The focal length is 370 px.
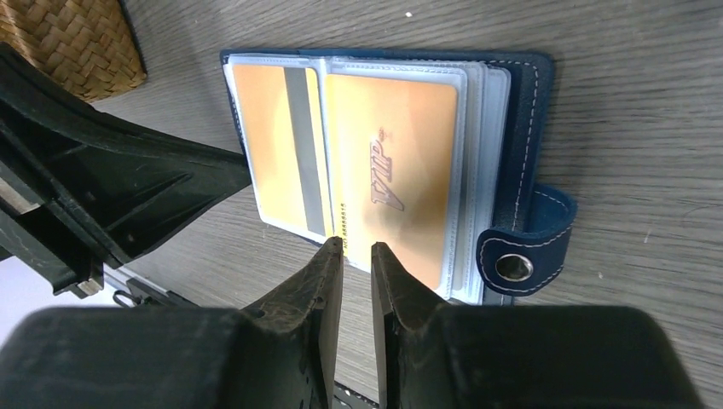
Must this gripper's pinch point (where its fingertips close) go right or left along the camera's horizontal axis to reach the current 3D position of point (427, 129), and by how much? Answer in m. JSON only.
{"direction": "right", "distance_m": 0.026}

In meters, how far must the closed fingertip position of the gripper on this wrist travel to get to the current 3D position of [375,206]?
0.021

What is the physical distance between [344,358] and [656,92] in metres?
0.225

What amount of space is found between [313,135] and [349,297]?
0.102 m

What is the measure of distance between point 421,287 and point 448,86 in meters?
0.066

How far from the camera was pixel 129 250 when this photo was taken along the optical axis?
186 millimetres

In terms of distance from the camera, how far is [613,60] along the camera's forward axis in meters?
0.098

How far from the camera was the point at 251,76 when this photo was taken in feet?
0.579

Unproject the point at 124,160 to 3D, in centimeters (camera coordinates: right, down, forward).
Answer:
(-11.4, -2.2, 17.4)

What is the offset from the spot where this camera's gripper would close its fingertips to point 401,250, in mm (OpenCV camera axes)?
(19, 3, 12)

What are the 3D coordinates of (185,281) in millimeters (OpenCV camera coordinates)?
(-194, 82, 399)

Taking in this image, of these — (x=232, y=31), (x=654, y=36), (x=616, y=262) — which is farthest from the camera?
(x=232, y=31)

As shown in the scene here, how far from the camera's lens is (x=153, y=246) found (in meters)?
0.193

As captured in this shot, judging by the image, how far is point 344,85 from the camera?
0.145m

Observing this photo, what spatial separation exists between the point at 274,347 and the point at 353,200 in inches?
4.85

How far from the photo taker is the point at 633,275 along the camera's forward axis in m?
0.116

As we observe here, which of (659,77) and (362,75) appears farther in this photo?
(362,75)

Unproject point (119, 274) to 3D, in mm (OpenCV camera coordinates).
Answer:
(-383, 108, 573)

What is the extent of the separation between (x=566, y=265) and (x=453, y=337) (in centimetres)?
11.2

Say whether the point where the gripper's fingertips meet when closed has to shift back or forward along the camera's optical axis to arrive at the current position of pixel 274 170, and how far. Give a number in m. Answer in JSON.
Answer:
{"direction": "forward", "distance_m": 0.047}

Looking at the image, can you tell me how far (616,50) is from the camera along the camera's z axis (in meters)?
0.097

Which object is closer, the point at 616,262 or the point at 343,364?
the point at 616,262

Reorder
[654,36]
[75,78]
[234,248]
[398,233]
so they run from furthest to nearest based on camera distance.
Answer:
[234,248] > [75,78] > [398,233] > [654,36]

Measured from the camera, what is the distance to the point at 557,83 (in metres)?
0.109

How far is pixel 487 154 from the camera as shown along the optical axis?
0.403 feet

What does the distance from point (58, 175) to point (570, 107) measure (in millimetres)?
198

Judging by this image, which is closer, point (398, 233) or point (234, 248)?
point (398, 233)
